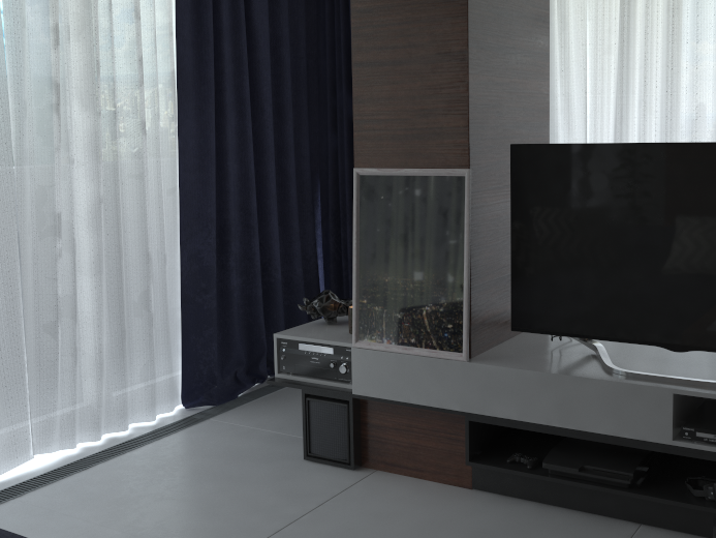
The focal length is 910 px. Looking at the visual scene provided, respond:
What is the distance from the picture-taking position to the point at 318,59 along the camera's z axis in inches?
207

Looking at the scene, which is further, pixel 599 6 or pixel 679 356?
pixel 599 6

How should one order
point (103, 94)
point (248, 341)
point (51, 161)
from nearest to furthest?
point (51, 161), point (103, 94), point (248, 341)

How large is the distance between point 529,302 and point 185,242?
185cm

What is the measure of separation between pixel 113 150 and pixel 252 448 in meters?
1.44

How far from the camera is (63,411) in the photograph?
13.0ft

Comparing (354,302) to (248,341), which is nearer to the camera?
(354,302)

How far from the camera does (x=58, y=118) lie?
3.73 meters

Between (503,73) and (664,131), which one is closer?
(503,73)

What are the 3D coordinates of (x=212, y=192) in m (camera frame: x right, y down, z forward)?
(-0.72, -0.38, 4.55)

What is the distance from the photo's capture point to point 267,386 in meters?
4.93

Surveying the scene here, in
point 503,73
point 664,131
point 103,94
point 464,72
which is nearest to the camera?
point 464,72

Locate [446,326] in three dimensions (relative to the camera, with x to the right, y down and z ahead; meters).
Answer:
(0.33, 0.21, 3.38)

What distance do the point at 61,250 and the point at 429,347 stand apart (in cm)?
159

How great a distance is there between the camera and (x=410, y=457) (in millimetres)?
3594

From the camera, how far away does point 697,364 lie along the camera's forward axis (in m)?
3.22

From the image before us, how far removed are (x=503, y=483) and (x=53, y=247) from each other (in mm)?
2037

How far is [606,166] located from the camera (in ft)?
10.4

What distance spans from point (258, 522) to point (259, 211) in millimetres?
2103

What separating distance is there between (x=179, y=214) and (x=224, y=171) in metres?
0.38

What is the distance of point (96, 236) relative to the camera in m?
3.99

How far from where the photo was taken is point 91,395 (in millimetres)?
4061

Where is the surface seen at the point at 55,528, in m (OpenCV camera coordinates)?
(-1.05, 0.90, 3.24)
